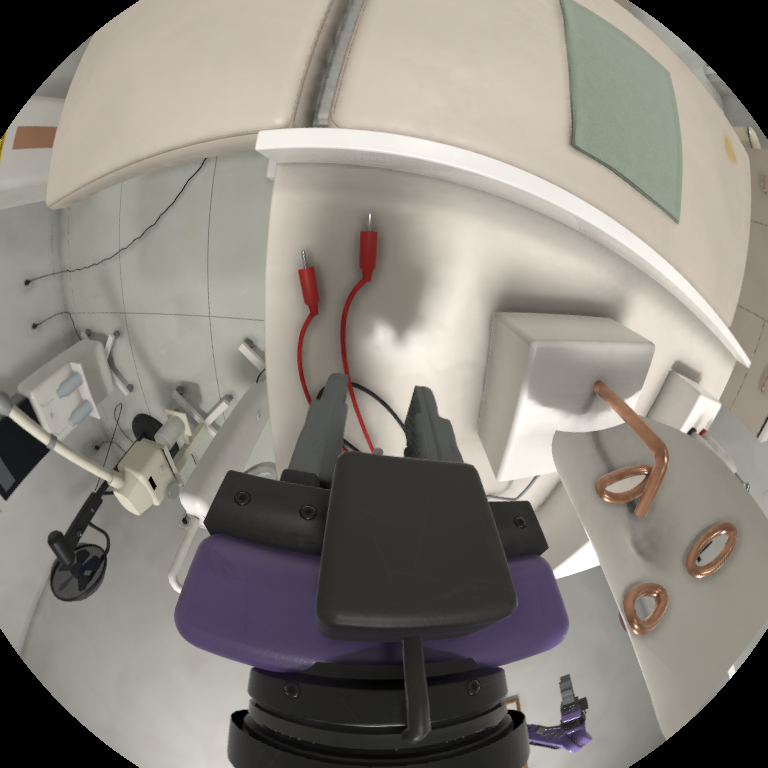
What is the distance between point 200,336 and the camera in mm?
1030

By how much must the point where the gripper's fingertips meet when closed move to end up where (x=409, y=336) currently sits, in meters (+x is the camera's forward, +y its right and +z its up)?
(0.062, 0.024, 0.048)

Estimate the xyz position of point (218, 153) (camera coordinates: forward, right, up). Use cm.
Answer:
(25.9, -25.4, 35.4)

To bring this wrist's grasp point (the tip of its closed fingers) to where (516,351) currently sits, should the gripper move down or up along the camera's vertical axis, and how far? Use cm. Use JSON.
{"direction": "up", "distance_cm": 3.1}

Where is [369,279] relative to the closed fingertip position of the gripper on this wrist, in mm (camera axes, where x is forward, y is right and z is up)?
(30, -7, 85)

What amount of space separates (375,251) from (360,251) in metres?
0.011

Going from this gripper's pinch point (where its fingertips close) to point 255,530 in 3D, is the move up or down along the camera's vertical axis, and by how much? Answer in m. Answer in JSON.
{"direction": "down", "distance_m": 0.025}

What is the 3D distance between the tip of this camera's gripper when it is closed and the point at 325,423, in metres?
0.054

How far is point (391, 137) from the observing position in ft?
0.371

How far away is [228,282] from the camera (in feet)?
3.026

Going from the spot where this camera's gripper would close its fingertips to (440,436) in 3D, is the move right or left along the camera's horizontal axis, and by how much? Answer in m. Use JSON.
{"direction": "right", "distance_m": 0.028}

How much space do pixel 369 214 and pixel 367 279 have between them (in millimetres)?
48

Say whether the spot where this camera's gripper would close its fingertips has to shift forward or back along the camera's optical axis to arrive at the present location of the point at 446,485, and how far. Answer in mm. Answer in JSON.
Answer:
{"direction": "back", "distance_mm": 107}

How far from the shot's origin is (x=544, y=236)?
17.4cm

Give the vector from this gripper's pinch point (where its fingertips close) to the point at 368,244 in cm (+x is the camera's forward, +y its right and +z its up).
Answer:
(1.4, -0.7, 10.5)

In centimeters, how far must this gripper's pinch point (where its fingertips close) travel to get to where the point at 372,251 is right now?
10.3

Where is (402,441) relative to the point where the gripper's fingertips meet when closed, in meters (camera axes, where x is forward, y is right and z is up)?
(0.118, 0.022, -0.049)

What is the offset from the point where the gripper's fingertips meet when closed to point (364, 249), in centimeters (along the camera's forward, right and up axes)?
(1.6, -1.0, 10.2)

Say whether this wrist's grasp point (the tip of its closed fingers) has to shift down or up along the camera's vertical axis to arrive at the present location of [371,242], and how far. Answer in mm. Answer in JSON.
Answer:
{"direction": "up", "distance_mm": 107}
